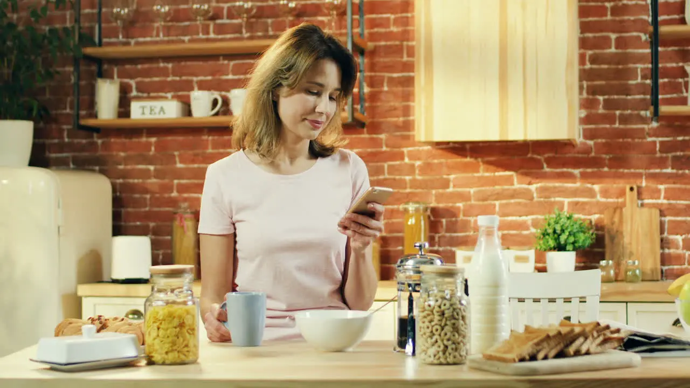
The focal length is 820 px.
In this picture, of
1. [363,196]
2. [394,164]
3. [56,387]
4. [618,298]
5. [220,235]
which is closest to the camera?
[56,387]

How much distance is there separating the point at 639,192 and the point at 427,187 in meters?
0.98

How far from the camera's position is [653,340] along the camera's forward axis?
5.27 ft

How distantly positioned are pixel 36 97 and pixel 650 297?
10.2 ft

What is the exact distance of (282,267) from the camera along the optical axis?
6.96ft

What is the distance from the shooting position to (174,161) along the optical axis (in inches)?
163

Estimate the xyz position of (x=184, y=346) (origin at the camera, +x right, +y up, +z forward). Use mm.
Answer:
(-293, -278, 1498)

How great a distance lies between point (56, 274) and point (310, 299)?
183 centimetres

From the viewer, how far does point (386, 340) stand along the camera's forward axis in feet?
6.17

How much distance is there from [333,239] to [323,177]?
18 cm

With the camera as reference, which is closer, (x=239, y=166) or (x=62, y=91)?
(x=239, y=166)

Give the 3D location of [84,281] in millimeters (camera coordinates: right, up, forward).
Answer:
(-1197, -402, 3773)

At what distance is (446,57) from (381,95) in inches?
19.5

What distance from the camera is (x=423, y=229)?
3785mm

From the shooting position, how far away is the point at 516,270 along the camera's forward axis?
11.6 ft

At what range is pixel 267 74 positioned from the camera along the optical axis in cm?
215

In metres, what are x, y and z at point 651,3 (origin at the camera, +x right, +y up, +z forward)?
(1.39, 0.86, 3.71)

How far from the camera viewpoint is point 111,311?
3.63m

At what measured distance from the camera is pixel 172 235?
4000mm

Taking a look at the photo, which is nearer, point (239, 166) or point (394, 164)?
point (239, 166)

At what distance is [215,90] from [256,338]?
8.26 feet

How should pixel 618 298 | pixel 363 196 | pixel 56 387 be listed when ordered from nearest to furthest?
pixel 56 387 < pixel 363 196 < pixel 618 298
